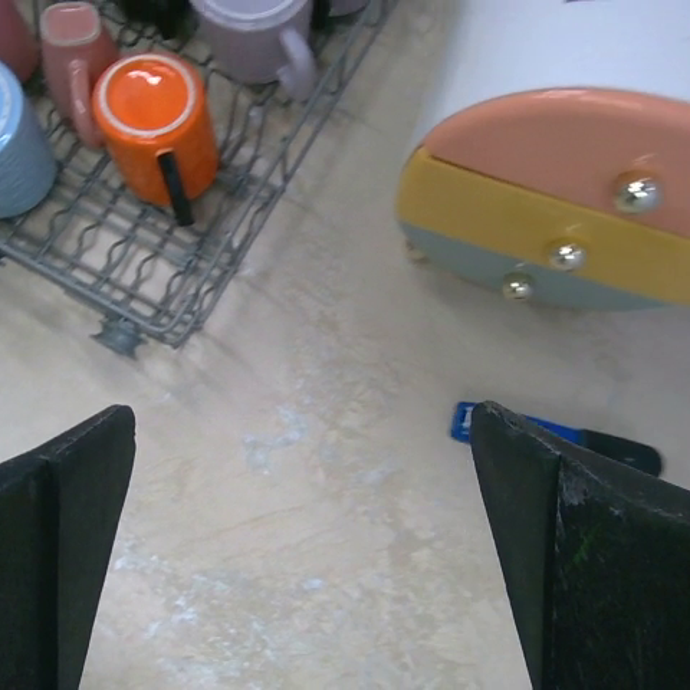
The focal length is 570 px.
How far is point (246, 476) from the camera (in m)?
0.46
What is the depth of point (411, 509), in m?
0.46
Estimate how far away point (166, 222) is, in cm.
49.3
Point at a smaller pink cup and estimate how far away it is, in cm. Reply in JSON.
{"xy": [76, 43], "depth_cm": 41.4}
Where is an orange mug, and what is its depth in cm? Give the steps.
Pixel: (150, 111)
Endpoints: (110, 150), (211, 130)
Size in pixels = √((211 − 110)² + (150 − 130)²) = 103 px
Actual size ≈ 7.8 cm
Distance = focal length × actual size / size in pixels = 570 × 7.8 / 103 = 43.2 cm
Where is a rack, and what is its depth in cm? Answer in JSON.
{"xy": [118, 255], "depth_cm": 48.6}
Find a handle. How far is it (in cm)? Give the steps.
Pixel: (167, 158)
Endpoints: (163, 151), (187, 224)
Size in pixels = √((187 − 163)² + (224 − 151)²) = 77 px
Actual size ≈ 6.0 cm
Distance = focal length × actual size / size in pixels = 570 × 6.0 / 77 = 44.4 cm
